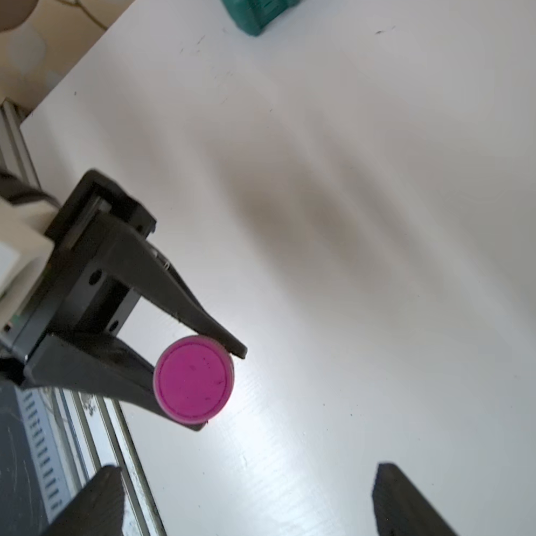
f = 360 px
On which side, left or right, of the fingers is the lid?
left
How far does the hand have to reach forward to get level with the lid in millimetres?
62
